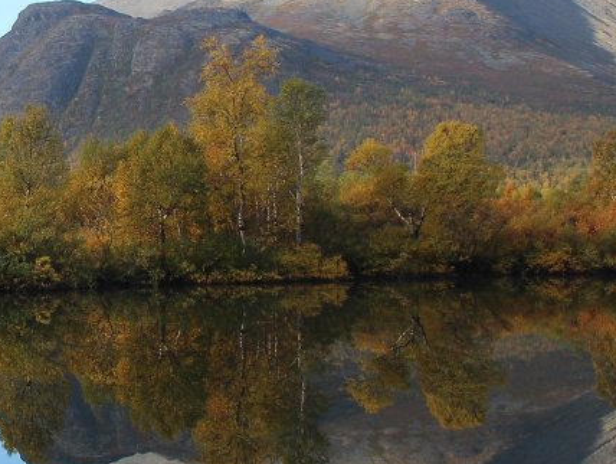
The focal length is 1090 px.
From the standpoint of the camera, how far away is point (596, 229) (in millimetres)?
66327

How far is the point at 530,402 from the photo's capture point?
21.1 m

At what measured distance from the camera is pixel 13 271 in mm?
50707

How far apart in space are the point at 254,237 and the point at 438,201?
1045cm

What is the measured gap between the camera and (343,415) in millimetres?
19159

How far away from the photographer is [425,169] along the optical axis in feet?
202

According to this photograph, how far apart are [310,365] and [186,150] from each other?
101ft

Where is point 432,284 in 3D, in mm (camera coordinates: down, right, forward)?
(2714, 6306, 58115)

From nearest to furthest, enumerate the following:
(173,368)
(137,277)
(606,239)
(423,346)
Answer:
(173,368), (423,346), (137,277), (606,239)

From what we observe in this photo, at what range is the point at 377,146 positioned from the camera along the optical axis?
78853 mm

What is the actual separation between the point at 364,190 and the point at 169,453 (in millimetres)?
46133

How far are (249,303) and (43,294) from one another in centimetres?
1213

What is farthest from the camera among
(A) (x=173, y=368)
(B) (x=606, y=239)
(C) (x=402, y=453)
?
(B) (x=606, y=239)

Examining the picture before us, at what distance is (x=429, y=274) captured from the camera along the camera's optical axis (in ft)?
206

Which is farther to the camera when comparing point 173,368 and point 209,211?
point 209,211

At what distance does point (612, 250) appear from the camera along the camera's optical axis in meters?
65.9

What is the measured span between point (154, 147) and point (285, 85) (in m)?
7.86

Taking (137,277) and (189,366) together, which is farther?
(137,277)

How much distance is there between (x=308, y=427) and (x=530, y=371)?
8901mm

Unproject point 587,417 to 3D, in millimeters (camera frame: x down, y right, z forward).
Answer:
(3186, 4748, 19799)

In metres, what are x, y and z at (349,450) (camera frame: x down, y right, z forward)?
(3.22, 0.58, 16.39)

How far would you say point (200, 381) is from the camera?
22546 millimetres
